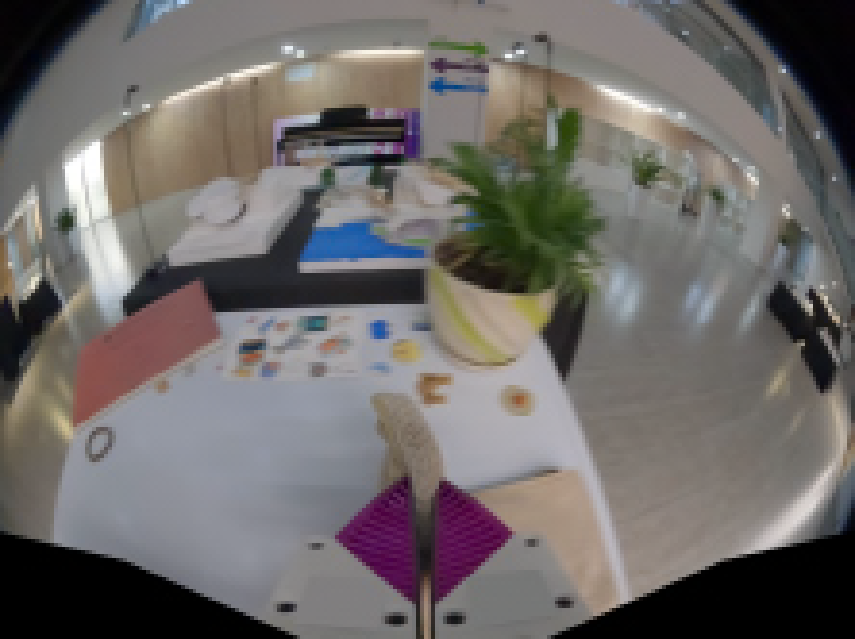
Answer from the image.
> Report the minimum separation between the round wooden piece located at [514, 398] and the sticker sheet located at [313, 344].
approx. 20.1 cm
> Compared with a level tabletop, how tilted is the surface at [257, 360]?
approx. 1 degree
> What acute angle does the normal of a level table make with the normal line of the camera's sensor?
approx. 52 degrees
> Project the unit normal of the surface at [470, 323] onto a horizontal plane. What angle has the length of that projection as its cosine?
approx. 3 degrees
